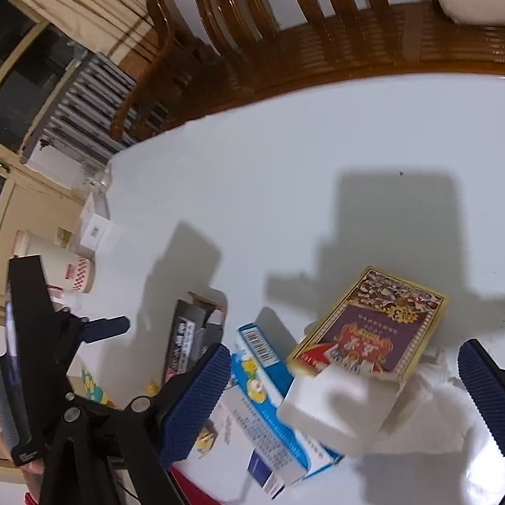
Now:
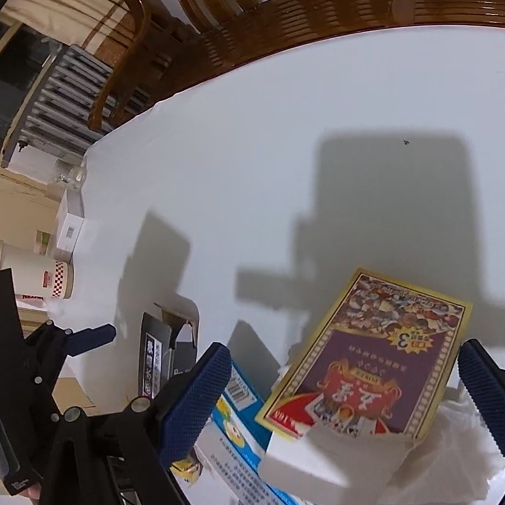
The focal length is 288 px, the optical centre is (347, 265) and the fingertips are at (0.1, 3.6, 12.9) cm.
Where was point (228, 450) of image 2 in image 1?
[248, 408]
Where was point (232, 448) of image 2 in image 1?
[251, 406]
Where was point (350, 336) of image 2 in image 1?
[360, 309]
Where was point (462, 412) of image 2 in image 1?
[439, 373]
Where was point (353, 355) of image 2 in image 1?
[361, 321]
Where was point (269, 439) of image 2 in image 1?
[290, 385]
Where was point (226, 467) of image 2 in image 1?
[246, 421]
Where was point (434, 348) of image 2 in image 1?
[418, 321]
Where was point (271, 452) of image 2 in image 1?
[291, 394]
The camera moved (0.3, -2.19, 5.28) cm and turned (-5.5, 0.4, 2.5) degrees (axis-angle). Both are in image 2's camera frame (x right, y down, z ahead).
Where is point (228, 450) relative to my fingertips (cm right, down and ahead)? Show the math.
Same point in image 1: (248, 408)
Lens distortion: too large to triangulate
Depth by eye ~ 13.1 cm
Right of the camera ~ -7.0 cm
Down from the camera ~ 10.8 cm
Offset = (right, down, depth) - fingertips = (-7.0, 10.8, 13.1) - (0.1, 3.6, 12.9) = (-7.1, 7.2, 0.2) cm
Between the fingers? no
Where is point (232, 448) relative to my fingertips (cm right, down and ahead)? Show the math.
Same point in image 1: (251, 406)
Lens distortion: too large to triangulate
Depth by eye ~ 13.3 cm
Right of the camera ~ -6.8 cm
Down from the camera ~ 10.8 cm
Offset = (right, down, depth) - fingertips = (-6.8, 10.8, 13.3) - (0.1, 3.6, 12.9) = (-6.9, 7.2, 0.4) cm
Between the fingers? no
